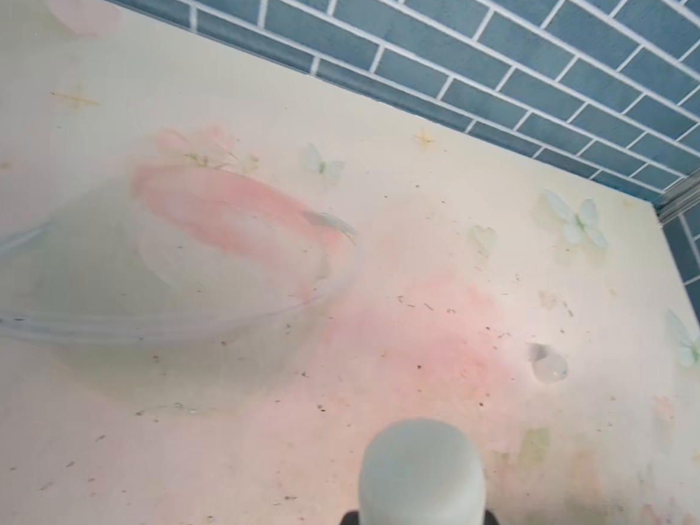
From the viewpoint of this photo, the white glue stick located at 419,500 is 0.063 meters away.
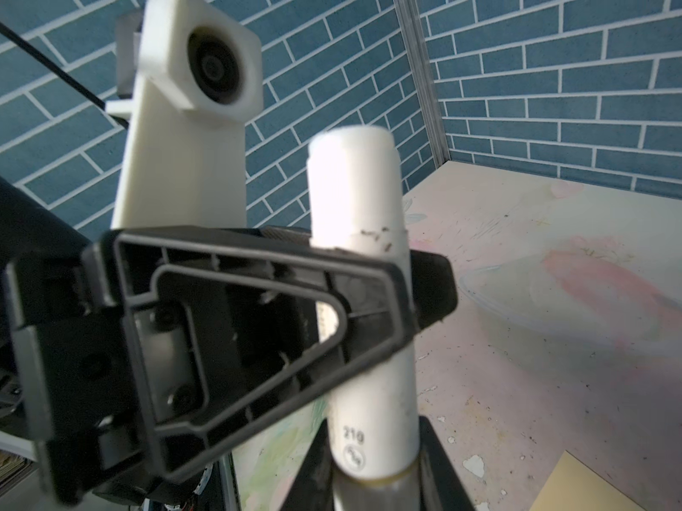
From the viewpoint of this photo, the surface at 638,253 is 0.347 meters away.
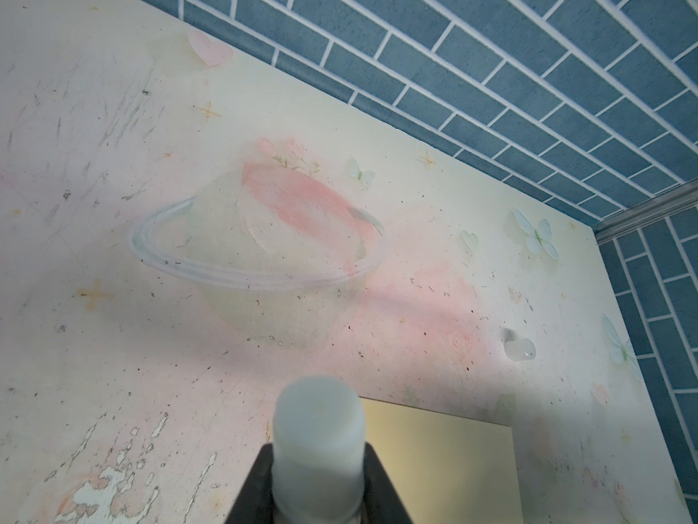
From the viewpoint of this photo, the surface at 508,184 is 0.597 meters away.
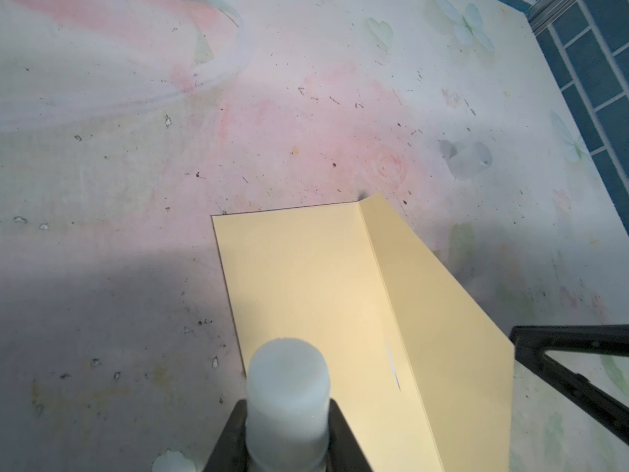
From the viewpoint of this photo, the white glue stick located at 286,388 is 0.064 meters away.
